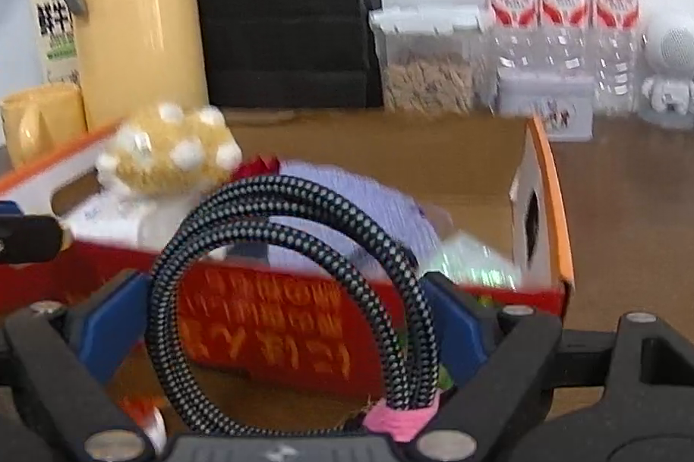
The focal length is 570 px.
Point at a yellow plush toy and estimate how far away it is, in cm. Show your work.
Location: (166, 152)
Edge pixels: (164, 103), (172, 195)
Size in the image = √((172 - 164)² + (195 - 103)²) = 92 px
Physical size ≈ 5.8 cm
Depth = focal length × physical size / size in the image = 570 × 5.8 / 92 = 35.9 cm
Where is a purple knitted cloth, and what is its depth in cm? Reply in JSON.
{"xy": [406, 217], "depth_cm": 32.6}
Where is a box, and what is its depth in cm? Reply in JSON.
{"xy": [563, 101], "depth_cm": 53.0}
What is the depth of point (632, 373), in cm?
6.6
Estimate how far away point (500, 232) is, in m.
0.370
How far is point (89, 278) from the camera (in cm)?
26.4
